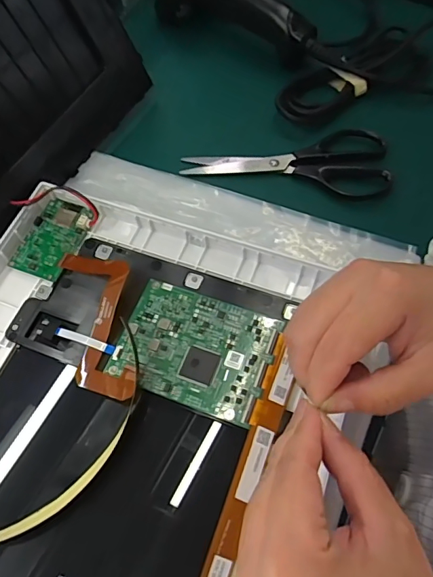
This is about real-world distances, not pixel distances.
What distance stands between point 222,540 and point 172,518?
3.301 feet

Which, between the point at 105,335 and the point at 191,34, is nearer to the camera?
the point at 105,335

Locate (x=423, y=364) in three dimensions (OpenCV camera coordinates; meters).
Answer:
(0.086, 0.032, 0.191)

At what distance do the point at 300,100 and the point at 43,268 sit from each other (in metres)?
0.261

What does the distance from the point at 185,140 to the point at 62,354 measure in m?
0.217

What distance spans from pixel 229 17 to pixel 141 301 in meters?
0.304

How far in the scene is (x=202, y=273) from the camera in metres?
0.316

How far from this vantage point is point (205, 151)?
1.297 feet

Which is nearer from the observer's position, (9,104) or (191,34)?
(9,104)

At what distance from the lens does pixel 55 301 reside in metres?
0.311

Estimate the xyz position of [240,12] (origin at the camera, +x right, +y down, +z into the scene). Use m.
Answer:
(0.022, -0.257, 0.426)

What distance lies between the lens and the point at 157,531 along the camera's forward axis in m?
1.111

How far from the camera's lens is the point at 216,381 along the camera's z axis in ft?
0.900

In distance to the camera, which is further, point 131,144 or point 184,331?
point 131,144

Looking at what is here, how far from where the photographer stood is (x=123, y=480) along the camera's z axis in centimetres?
110.8

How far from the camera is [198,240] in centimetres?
32.7

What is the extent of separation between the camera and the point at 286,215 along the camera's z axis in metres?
0.336

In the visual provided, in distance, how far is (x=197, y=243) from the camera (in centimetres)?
32.9

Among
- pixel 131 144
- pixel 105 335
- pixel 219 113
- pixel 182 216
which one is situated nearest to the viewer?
pixel 105 335

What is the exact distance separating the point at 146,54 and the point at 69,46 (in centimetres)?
13.0

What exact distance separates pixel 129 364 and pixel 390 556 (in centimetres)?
17.4

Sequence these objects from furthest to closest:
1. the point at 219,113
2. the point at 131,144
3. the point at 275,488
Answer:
the point at 219,113 > the point at 131,144 > the point at 275,488

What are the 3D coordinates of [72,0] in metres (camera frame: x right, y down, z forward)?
(-0.106, -0.214, 0.340)
